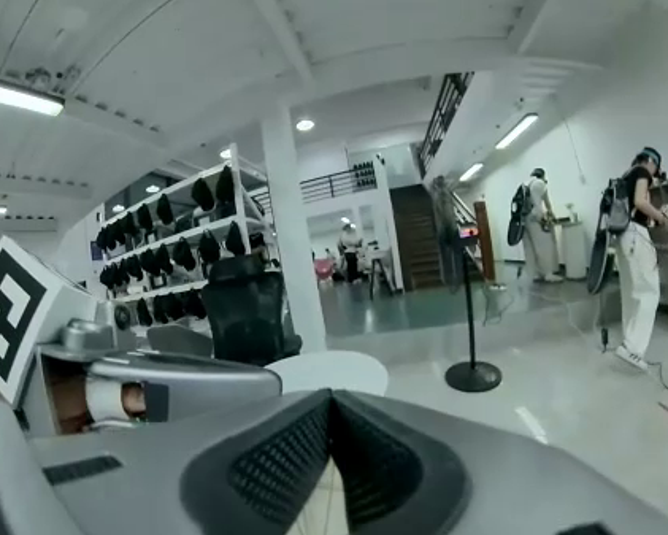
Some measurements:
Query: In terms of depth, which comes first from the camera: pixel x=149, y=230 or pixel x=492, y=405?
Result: pixel x=492, y=405
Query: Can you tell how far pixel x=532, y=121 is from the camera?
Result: 2.52 m
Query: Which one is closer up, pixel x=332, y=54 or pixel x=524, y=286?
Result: pixel x=332, y=54
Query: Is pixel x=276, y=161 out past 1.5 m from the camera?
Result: yes
